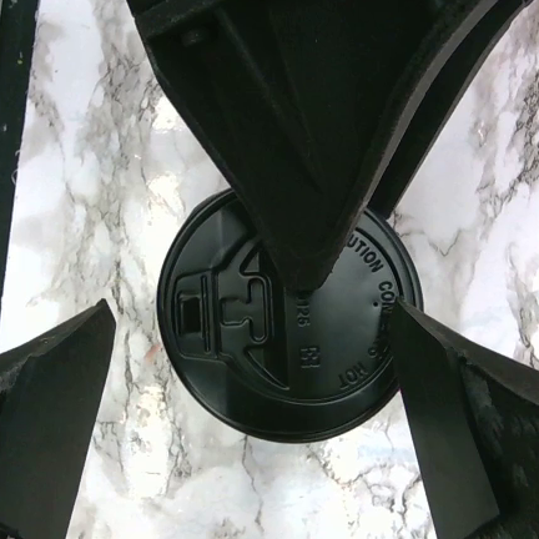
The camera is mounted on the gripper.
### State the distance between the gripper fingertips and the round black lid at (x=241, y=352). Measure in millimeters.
The round black lid at (x=241, y=352) is 12 millimetres away.

